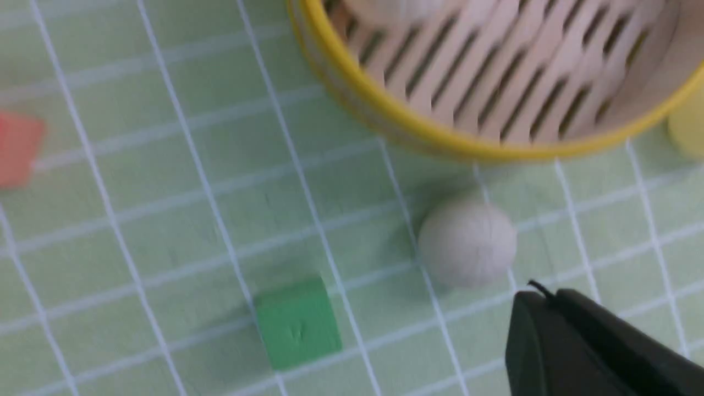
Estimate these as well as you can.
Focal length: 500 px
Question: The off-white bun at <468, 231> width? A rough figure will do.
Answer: 2 inches

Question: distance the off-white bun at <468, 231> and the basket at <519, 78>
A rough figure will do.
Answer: 3 inches

